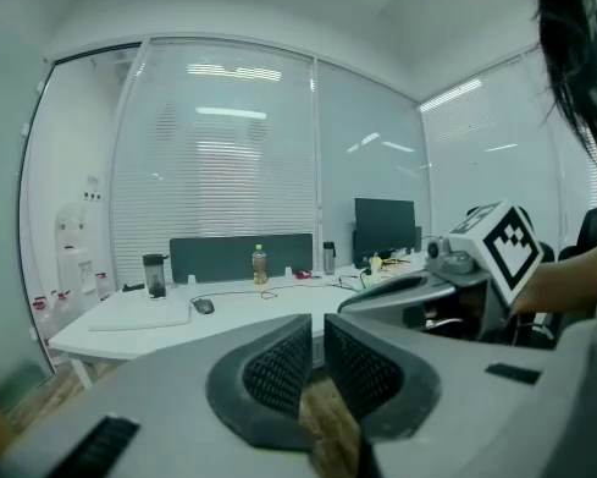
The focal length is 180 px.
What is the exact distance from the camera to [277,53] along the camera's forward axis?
39.29 inches

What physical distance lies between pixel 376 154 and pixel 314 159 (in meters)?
0.58

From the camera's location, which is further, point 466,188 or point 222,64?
point 466,188

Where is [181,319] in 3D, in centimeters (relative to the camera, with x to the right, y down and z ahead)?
(-39.6, 27.7, 55.8)

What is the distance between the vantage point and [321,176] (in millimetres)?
1176

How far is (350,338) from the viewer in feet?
0.29

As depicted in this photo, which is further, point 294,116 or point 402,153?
point 402,153

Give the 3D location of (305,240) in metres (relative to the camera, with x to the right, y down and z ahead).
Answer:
(0.045, 0.008, 1.140)

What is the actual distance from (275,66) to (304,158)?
755 millimetres

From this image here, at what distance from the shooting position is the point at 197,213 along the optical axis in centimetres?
95.7

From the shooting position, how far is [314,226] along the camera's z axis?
118.6cm

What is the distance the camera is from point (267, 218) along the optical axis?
108.7 centimetres

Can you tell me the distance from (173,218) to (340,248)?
1.04 m

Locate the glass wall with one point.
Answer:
(227, 115)

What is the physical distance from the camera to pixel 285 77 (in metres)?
1.04

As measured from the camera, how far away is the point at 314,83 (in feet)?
3.61

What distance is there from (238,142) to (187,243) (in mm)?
649

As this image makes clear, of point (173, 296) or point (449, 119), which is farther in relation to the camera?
point (449, 119)
